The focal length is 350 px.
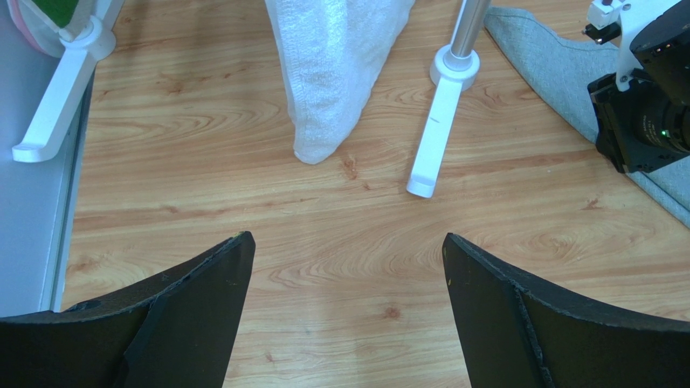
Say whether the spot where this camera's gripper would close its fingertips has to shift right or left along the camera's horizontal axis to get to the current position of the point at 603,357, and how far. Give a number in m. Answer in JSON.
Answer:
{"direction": "right", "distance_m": 0.042}

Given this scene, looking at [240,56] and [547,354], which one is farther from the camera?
[240,56]

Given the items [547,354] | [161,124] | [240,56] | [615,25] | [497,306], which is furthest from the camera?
[240,56]

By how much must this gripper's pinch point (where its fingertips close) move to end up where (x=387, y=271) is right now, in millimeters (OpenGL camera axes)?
(41, -61, -228)

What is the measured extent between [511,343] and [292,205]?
0.334 meters

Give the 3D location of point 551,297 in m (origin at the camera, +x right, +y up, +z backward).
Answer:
(0.047, -0.023, -0.081)

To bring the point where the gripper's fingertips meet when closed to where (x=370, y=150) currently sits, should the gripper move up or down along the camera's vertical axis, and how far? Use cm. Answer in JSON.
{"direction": "up", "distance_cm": 7.6}

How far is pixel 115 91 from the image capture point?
45.6cm

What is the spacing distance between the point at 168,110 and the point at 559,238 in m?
0.495

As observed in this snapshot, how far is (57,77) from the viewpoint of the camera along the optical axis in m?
0.439

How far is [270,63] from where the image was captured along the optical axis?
0.468 meters

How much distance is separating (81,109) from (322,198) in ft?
1.138

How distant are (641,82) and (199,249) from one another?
46.2 centimetres

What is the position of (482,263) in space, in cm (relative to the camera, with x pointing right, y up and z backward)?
(4.1, -2.0, -10.7)

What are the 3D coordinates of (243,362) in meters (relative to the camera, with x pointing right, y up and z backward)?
(-0.107, -0.166, -0.349)

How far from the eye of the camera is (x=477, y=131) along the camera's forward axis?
43.2 centimetres

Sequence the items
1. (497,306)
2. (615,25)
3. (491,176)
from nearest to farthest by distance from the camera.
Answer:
(497,306) → (615,25) → (491,176)

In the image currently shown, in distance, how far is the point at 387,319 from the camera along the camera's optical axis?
0.361 meters

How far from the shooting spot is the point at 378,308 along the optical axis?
0.365m

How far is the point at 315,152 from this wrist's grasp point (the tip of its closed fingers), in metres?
0.247

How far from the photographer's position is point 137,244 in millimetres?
389

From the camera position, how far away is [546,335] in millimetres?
72

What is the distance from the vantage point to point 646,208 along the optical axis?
398mm

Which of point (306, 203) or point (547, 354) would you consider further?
point (306, 203)

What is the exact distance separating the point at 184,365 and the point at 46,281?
47.2 cm

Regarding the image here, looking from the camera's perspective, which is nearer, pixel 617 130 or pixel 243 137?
pixel 617 130

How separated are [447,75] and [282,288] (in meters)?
0.315
